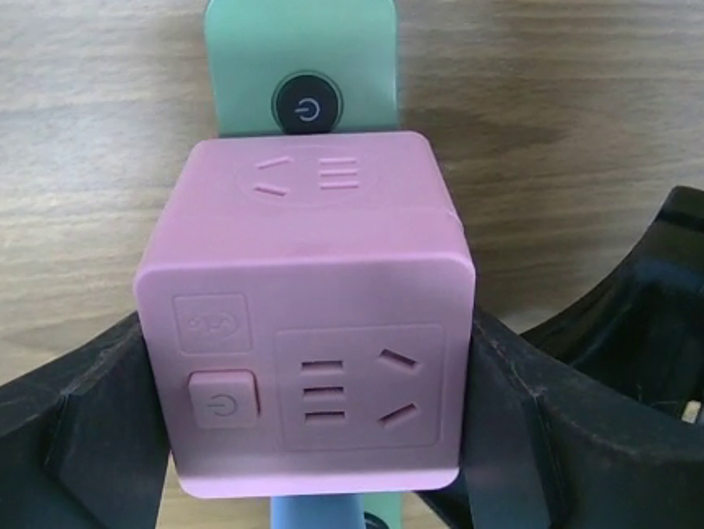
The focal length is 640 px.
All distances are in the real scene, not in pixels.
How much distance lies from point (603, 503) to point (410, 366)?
5.8 cm

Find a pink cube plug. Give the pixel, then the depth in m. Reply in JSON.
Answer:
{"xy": [306, 314], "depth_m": 0.114}

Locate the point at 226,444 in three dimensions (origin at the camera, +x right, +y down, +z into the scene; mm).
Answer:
(-25, 36, 128)

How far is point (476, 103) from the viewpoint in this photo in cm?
19.1

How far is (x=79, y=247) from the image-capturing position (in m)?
0.202

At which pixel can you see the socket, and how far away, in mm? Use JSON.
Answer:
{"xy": [301, 61], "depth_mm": 160}

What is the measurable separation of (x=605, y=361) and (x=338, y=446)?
5.9 cm

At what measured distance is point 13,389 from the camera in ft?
0.301

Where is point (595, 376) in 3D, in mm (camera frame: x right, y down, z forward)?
(53, 24, 139)

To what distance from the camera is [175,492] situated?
10.35 inches

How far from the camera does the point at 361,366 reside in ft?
0.394

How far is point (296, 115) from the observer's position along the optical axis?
0.165 m

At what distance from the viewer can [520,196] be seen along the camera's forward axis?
0.687 ft

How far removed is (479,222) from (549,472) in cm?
13.9

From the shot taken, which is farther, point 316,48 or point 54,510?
point 316,48

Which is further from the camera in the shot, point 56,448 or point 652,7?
point 652,7

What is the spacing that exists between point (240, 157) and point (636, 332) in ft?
0.305

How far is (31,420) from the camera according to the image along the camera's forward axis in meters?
0.078

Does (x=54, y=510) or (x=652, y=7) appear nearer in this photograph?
(x=54, y=510)
